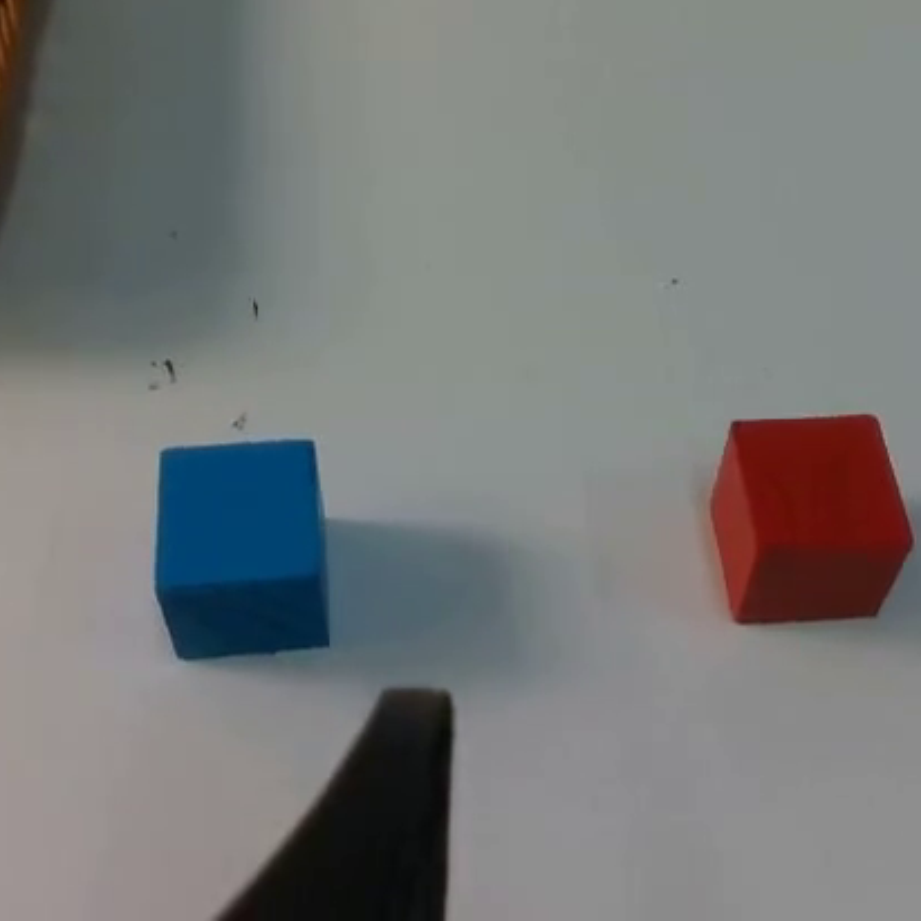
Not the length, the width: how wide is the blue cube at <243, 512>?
5.0 cm.
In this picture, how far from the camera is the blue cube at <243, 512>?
42.3 cm.
